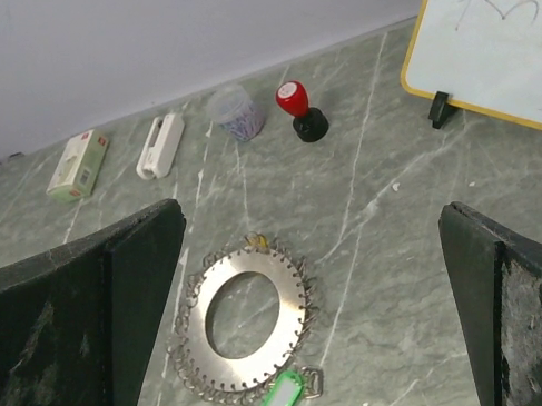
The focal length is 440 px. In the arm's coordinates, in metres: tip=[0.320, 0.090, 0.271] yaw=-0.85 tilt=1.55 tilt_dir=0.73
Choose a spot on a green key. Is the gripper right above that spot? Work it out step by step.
Green key: at (288, 388)
Spot straight below the gripper: (459, 371)
Gap right in the picture: about -0.144 m
Gap up in the picture: about -0.004 m
Picture right, in the arm's axes = (cos(yaw), sin(yaw)) = (cos(-0.85), sin(-0.85)) = (0.660, -0.751)
Picture up, in the arm's axes = (-sin(yaw), cos(yaw)) = (0.751, 0.660)
Move = gap right * picture right + gap up * picture up = -0.144 * (0.660, -0.751) + (-0.004) * (0.751, 0.660) = (-0.098, 0.106) m
Target = tip + move = (0.320, 0.090) + (-0.098, 0.106) = (0.222, 0.196) m
Distance to move = sqrt((-0.098)^2 + 0.106^2) = 0.144 m
Lined up (within 0.02 m)? 0.144 >= 0.02, so no
